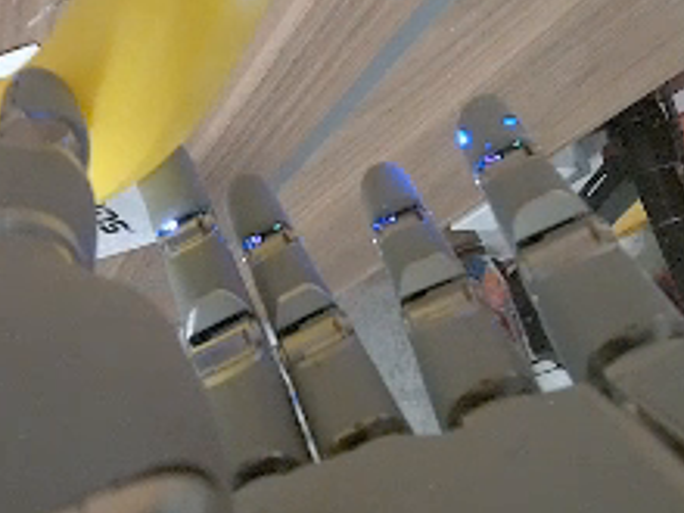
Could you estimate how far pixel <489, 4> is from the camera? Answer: Pixel <489, 4> has a depth from the camera of 40.3 cm.
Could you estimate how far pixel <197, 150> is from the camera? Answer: Pixel <197, 150> has a depth from the camera of 45.7 cm.
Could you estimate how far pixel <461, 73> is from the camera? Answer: Pixel <461, 73> has a depth from the camera of 46.2 cm.
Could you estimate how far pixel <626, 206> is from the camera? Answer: Pixel <626, 206> has a depth from the camera of 70.3 cm.
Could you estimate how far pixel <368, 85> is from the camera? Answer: Pixel <368, 85> has a depth from the camera of 44.3 cm.
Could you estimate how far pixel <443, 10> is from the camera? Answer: Pixel <443, 10> has a depth from the camera of 39.5 cm.
